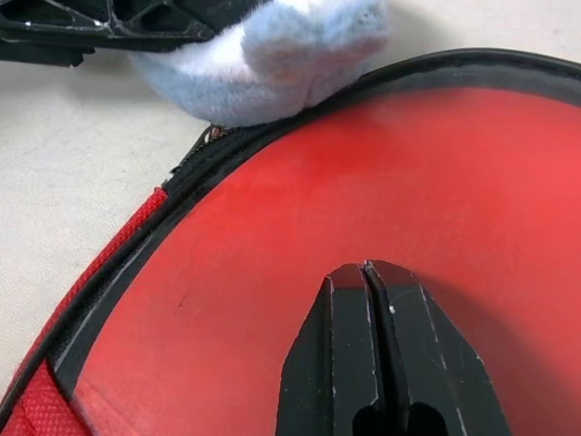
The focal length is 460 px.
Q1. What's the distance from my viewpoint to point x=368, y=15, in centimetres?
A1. 10.6 centimetres.

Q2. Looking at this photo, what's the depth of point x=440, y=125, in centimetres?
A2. 12.0 centimetres.

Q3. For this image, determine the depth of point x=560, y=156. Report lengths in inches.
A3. 4.3 inches.

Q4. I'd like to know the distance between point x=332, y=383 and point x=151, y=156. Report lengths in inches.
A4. 4.7 inches.

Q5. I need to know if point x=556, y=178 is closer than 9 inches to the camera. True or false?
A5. True.

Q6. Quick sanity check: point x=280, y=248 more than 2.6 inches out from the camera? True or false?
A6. True.

